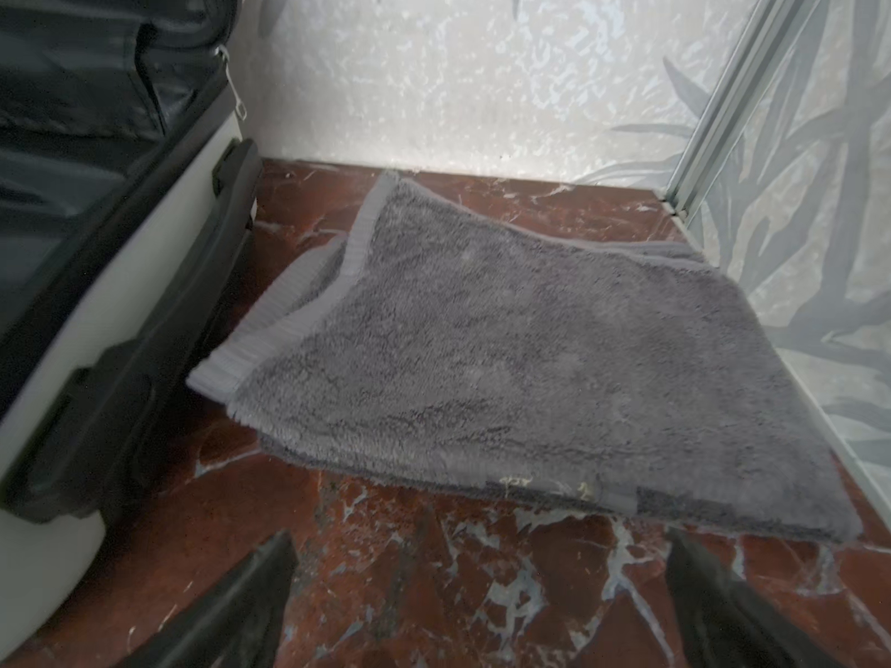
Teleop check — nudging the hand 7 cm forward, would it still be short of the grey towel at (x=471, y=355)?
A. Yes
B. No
A
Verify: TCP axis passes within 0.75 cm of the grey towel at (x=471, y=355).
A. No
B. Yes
A
